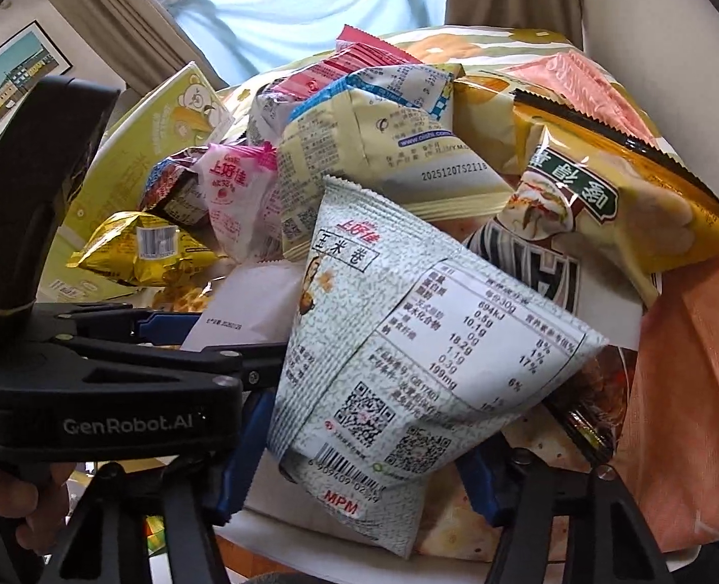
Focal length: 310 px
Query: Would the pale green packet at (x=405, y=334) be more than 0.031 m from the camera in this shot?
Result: Yes
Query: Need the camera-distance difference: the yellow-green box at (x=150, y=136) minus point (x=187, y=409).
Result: About 0.181 m
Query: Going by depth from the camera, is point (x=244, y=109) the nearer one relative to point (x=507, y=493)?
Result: No
